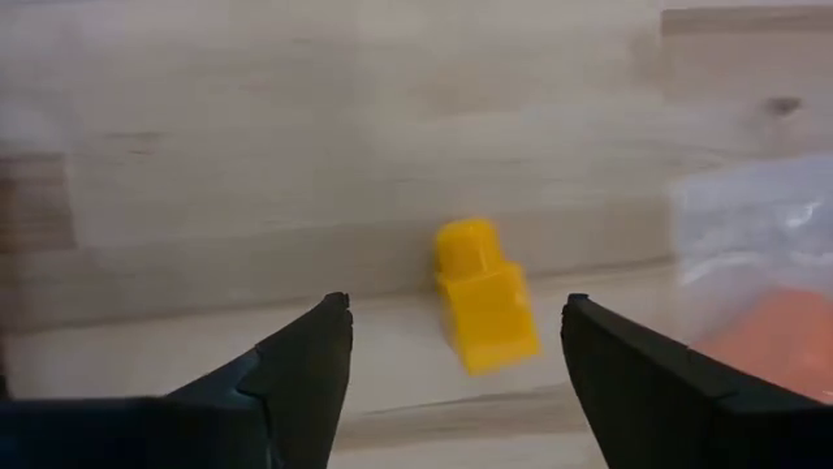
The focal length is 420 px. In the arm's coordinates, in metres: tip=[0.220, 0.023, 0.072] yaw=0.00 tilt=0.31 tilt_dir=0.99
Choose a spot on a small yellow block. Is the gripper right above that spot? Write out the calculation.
Small yellow block: pixel (482, 280)
Spot straight below the gripper: (411, 264)
Error right in the image ≈ 0.023 m
Error up in the image ≈ -0.002 m
Image right, in the arm's axes = (cos(yaw), sin(yaw)) = (cos(0.00), sin(0.00)) = (1.000, 0.000)
Image up, in the arm's axes = (-sin(yaw), cos(yaw)) = (0.000, 1.000)
Move = error right * image right + error up * image up = 0.023 * (1.000, 0.000) + (-0.002) * (0.000, 1.000) = (0.023, -0.002) m
New position = tip + move = (0.220, 0.023) + (0.023, -0.002) = (0.243, 0.021) m
Distance to move = sqrt(0.023^2 + (-0.002)^2) = 0.023 m
Lined up (within 0.02 m)? 0.023 >= 0.02, so no
